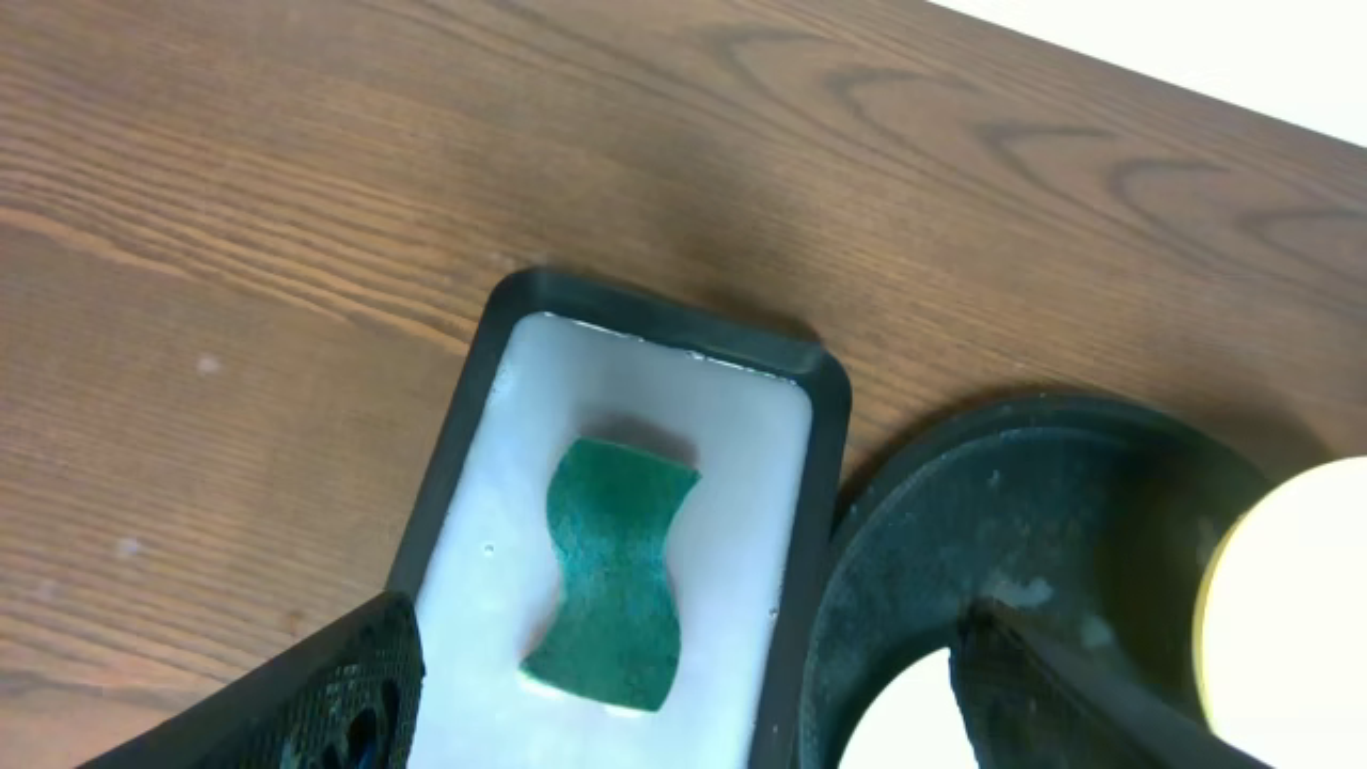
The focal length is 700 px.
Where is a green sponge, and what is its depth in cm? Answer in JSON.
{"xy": [605, 658], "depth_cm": 30.4}
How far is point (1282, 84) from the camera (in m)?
0.493
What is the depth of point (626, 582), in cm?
31.7
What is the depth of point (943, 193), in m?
0.447
